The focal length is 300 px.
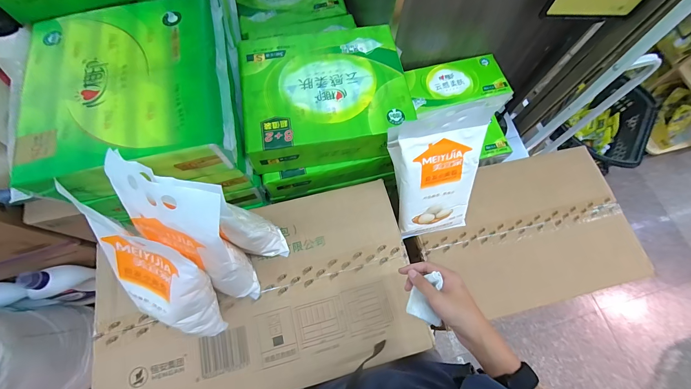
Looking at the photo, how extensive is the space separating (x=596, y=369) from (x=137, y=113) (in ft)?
5.819

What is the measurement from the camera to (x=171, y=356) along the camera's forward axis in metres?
0.536

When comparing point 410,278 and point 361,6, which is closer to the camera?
point 410,278

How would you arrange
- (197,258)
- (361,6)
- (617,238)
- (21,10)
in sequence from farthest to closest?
(361,6) > (617,238) > (21,10) > (197,258)

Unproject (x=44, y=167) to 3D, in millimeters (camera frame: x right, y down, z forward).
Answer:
(-423, -38, 428)

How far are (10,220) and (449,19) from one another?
119.2 cm

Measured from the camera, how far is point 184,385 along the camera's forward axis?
1.683 feet

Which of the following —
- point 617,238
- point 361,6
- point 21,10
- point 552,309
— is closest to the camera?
point 21,10

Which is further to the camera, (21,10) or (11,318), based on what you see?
(11,318)

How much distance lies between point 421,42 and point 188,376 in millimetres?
867

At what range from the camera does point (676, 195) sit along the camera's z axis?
5.010 ft

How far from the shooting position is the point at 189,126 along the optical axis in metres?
0.445

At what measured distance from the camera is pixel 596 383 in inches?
48.51

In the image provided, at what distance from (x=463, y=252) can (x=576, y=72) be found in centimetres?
65.4

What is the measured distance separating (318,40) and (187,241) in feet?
1.517

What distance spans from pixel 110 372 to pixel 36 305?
80.3cm

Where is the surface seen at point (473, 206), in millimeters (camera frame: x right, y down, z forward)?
(322, 29, 767)

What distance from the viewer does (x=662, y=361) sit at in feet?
4.137

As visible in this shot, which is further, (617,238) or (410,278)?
(617,238)

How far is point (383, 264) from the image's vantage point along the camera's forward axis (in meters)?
0.601

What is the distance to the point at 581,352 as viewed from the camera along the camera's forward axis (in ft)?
4.178

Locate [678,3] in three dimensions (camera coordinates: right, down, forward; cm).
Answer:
(67.9, -38.8, 62.0)

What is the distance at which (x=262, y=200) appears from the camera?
2.244 ft
